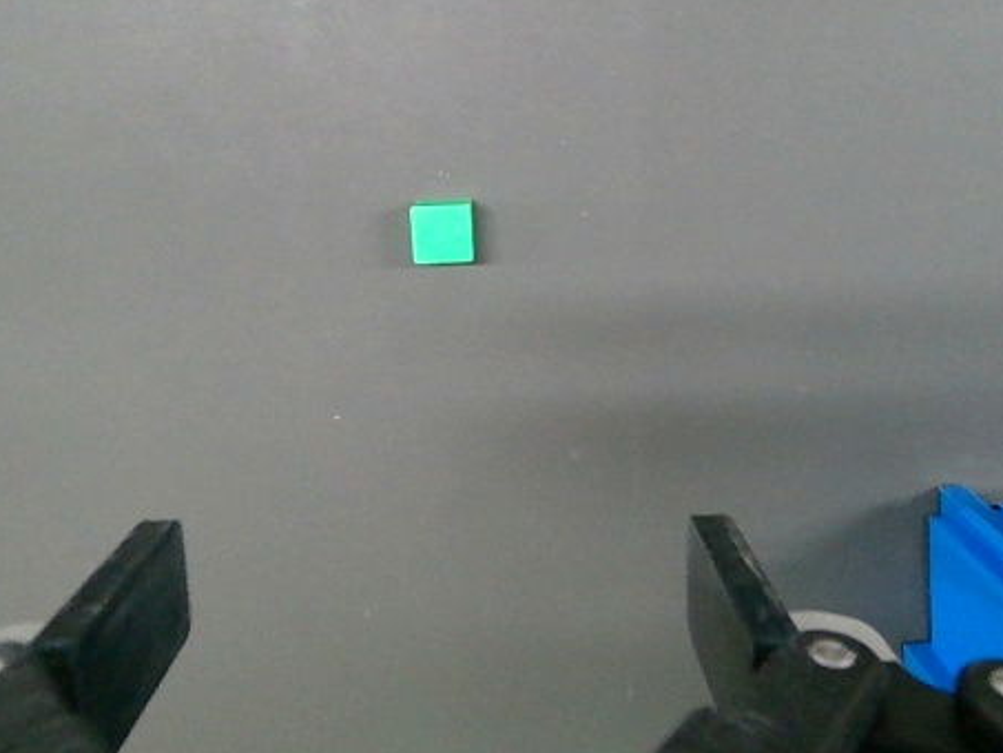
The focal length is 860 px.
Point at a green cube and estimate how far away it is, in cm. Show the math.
Location: (439, 224)
Opposite edges: (440, 203), (444, 265)
Size in the image = sqrt((444 - 440)**2 + (265 - 203)**2) = 62 px
Physical size ~ 3.7 cm
Distance from the camera = focal length * physical size / size in the image = 860 * 3.7 / 62 = 51.3 cm
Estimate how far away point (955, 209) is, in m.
0.54
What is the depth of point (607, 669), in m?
0.60
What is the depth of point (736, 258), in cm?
54.8
